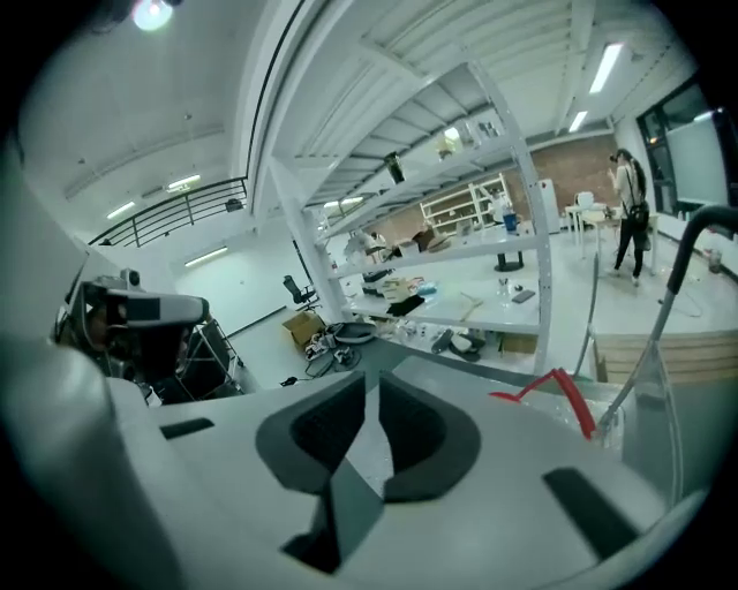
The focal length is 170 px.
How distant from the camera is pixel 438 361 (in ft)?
3.673

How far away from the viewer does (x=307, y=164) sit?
2.374 m

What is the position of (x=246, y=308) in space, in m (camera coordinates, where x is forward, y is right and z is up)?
(4.642, -3.813, -0.571)

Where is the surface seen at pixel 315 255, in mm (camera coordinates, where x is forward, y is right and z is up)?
(1977, -658, 405)

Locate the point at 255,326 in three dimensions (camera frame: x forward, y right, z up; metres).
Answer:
(4.417, -3.325, -1.067)

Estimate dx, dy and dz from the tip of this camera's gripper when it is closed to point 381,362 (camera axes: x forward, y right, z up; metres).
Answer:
(1.244, 0.086, -0.539)

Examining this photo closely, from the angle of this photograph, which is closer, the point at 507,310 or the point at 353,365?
the point at 507,310

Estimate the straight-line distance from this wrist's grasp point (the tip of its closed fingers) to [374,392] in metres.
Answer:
0.930

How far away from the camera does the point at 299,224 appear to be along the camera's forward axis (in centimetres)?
186.3

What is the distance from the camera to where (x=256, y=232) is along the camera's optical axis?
4.762 metres

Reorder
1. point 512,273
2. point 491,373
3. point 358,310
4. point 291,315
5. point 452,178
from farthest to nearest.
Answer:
point 291,315, point 512,273, point 358,310, point 452,178, point 491,373

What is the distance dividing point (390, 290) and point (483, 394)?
3.530ft

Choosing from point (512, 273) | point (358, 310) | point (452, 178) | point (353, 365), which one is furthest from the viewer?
point (512, 273)

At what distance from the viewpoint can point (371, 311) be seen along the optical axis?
1.619m

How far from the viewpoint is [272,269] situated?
513.4 centimetres

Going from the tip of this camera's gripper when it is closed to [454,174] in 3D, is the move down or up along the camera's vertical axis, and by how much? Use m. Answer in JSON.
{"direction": "up", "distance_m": 0.798}

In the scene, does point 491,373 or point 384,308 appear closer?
point 491,373

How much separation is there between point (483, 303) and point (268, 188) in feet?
10.885

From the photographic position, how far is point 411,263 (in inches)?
42.59

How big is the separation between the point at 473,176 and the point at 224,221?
479.6 cm

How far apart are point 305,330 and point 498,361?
6.478 ft

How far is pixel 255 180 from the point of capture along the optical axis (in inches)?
93.39

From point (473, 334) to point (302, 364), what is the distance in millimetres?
1694

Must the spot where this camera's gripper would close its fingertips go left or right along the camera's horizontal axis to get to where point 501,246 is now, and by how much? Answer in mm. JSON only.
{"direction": "right", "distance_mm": 577}

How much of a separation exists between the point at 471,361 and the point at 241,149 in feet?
22.750

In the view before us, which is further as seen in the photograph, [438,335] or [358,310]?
[358,310]

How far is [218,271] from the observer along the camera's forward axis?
413.2 cm
